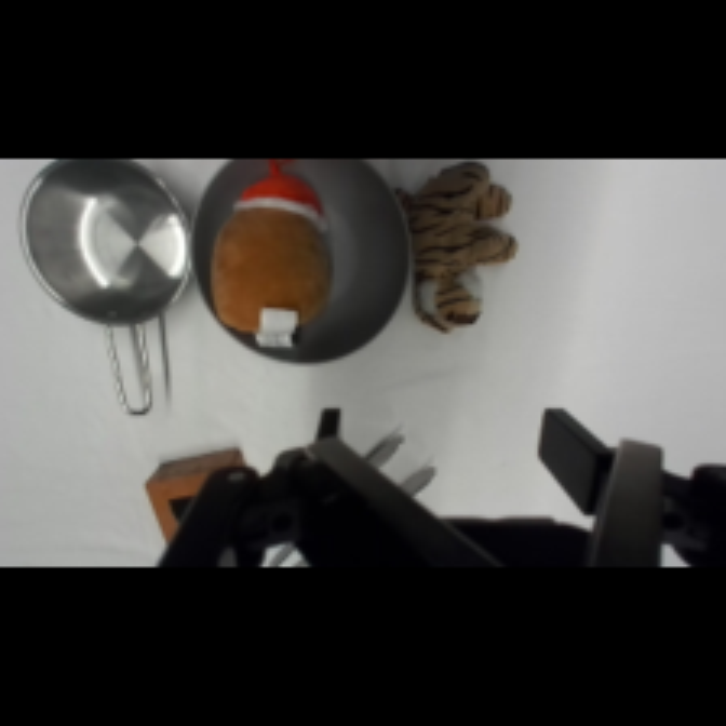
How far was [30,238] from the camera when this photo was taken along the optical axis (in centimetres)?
32.1

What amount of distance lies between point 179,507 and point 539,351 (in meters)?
0.406

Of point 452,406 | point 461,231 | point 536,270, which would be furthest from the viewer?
point 452,406

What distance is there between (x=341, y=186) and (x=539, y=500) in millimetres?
407

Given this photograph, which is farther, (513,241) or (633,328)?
(633,328)

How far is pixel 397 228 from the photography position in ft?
1.087

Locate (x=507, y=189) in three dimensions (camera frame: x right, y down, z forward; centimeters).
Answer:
(13.4, -16.8, 36.9)

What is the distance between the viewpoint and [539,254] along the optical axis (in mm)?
387

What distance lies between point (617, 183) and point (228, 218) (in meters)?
0.361

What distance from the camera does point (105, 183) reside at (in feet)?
1.092

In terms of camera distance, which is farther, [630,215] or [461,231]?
[630,215]

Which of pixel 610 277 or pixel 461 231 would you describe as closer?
pixel 461 231

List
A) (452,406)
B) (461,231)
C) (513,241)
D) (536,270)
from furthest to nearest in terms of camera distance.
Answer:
(452,406) > (536,270) > (513,241) > (461,231)

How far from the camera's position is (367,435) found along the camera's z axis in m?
0.429

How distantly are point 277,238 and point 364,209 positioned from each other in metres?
0.096

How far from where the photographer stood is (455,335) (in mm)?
404

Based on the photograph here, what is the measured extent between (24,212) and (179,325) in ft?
0.470

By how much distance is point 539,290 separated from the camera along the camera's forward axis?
1.301 ft

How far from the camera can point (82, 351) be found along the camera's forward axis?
389mm

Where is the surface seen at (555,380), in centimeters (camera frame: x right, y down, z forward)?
(20.7, 1.4, 42.4)

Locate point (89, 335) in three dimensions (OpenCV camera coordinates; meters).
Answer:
(-0.270, -0.032, 0.385)

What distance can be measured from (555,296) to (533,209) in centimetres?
9.0

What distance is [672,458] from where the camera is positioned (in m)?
0.458
